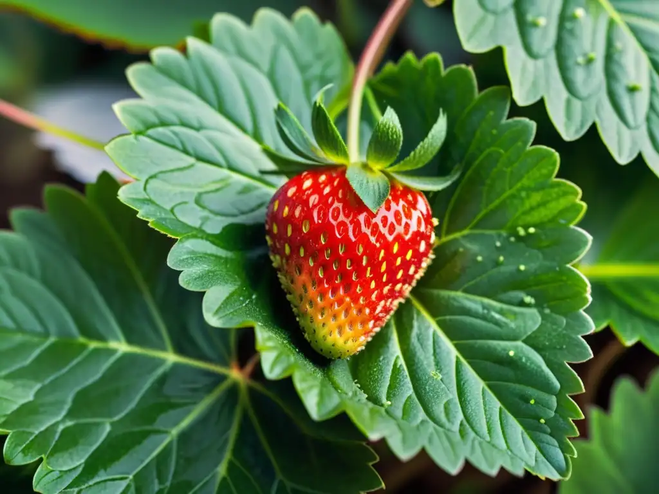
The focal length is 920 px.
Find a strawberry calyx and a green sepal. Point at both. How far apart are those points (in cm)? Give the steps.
Strawberry calyx: pixel (375, 159), depth ≈ 16.6 cm
Green sepal: pixel (327, 132), depth ≈ 16.4 cm
Difference across the image ≈ 1.0 cm
Depth difference = 16.6 - 16.4 = 0.2 cm
Straight-line distance = √(difference across the image² + depth difference²) = √(1.0² + 0.2²) = 1.0 cm
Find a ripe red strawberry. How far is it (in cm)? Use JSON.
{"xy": [346, 256], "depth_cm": 16.2}
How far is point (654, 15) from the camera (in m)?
0.20
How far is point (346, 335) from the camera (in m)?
0.16
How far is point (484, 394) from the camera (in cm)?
16.8
